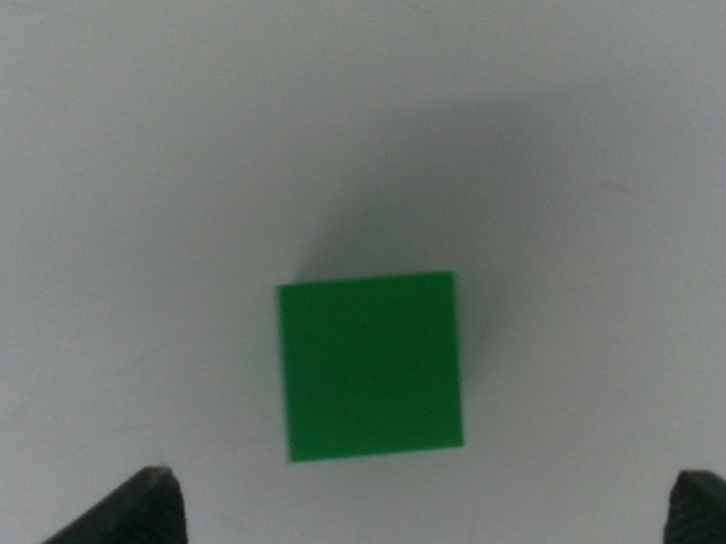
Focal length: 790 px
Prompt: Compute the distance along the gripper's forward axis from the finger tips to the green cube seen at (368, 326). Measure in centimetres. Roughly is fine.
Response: 10 centimetres.

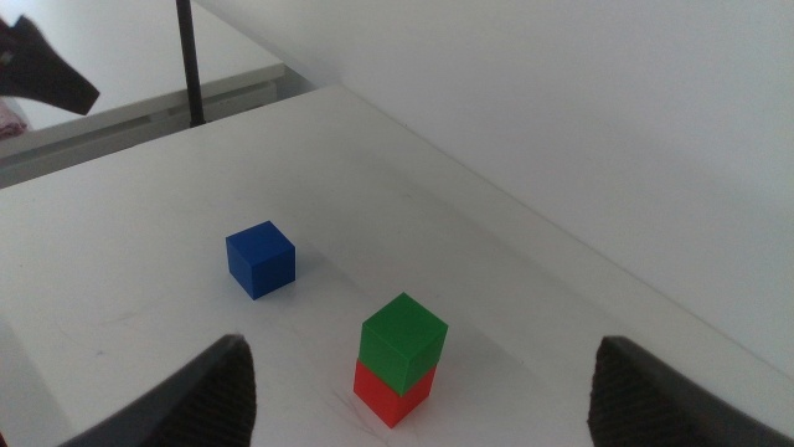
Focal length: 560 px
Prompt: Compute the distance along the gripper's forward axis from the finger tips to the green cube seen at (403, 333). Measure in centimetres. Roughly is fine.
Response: 29 centimetres.

